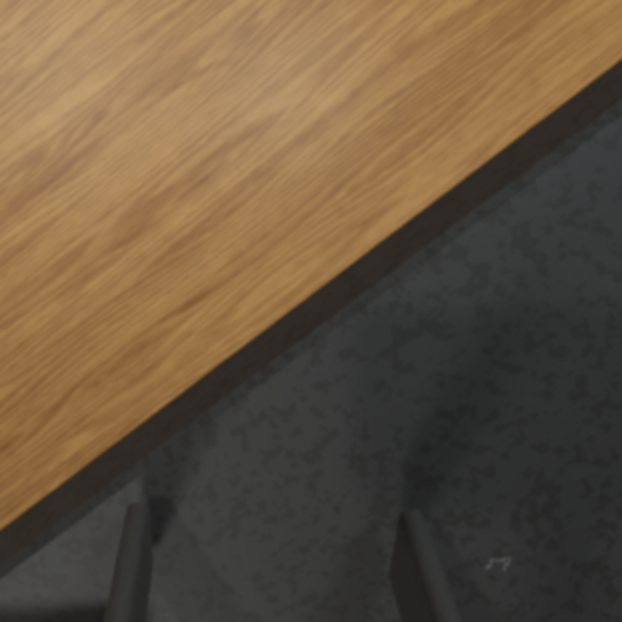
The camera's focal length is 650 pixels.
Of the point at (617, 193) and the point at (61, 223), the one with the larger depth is the point at (61, 223).
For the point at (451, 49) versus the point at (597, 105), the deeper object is the point at (451, 49).
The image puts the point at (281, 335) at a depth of 14.4 centimetres.
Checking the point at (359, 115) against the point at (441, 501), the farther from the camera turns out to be the point at (359, 115).
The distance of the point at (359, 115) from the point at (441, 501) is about 80.5 centimetres.
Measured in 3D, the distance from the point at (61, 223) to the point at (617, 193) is 82.2 centimetres.
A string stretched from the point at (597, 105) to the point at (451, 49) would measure 81.9 centimetres.
